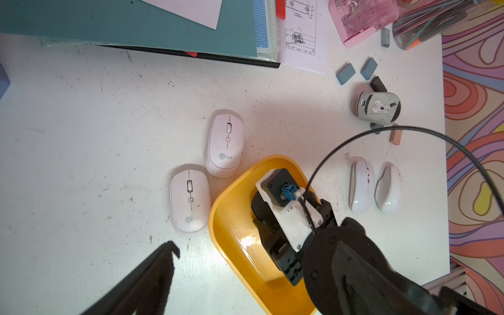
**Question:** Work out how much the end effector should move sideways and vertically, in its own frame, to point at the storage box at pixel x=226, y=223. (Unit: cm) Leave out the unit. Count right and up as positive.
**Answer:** -4.6, -15.1

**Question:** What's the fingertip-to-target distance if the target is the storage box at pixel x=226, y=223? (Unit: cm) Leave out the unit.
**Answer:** 22.5

